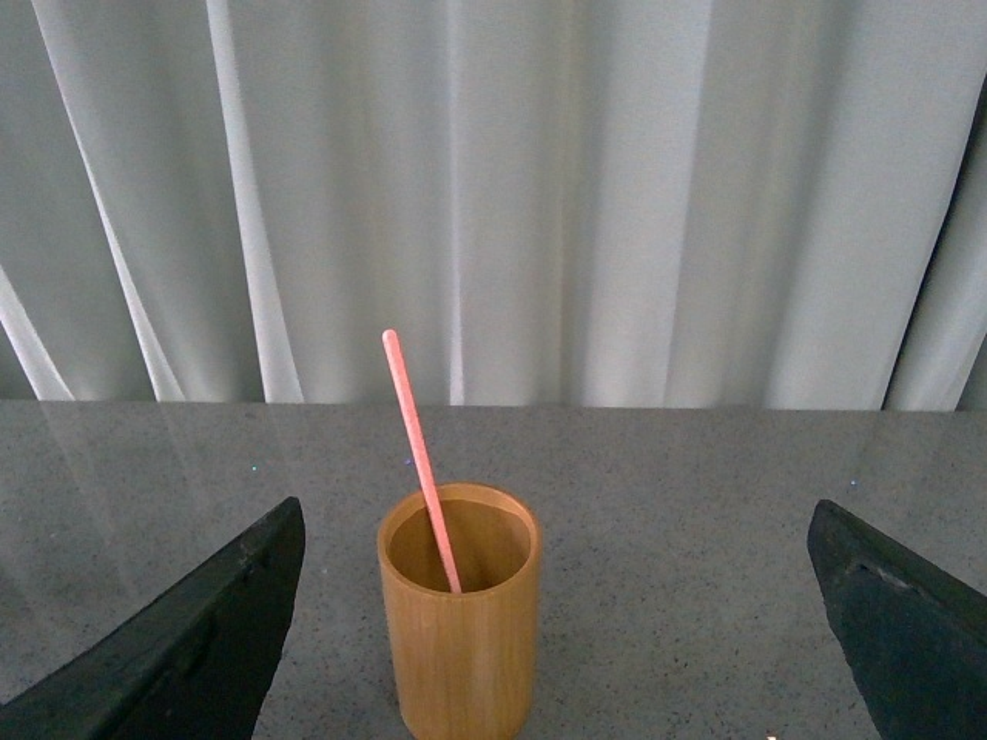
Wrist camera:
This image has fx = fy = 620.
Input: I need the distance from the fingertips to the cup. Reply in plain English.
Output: The gap is 21.9 centimeters.
